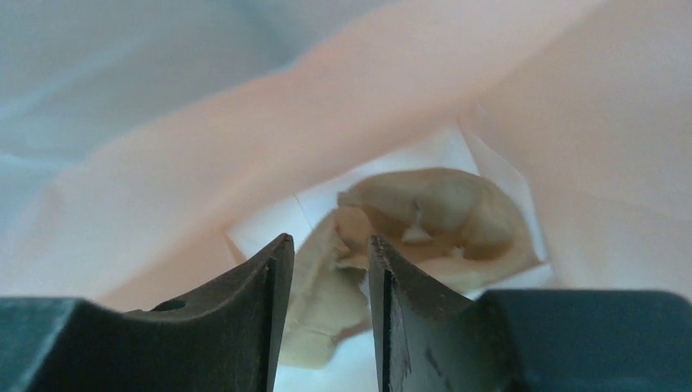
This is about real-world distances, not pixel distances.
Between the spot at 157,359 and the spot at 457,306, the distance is 55 millimeters.
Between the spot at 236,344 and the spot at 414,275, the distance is 49 millimeters.
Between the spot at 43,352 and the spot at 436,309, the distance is 60 millimeters.
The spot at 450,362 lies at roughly 49 millimeters from the camera.
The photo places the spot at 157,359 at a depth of 48 millimeters.
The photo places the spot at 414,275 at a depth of 97 millimeters.
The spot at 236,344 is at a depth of 73 millimeters.
